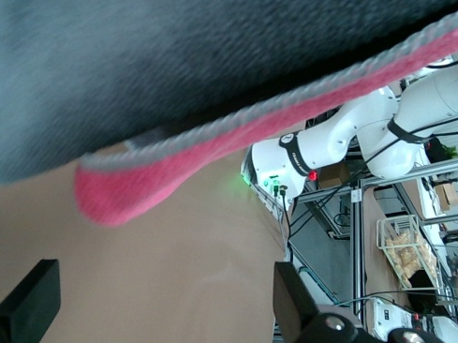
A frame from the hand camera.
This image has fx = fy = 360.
Move the end effector until it points at the towel seen at x=169, y=43 — how far in each direction, sideways and vertical? Answer: Right by 0.1 in and up by 3.8 in
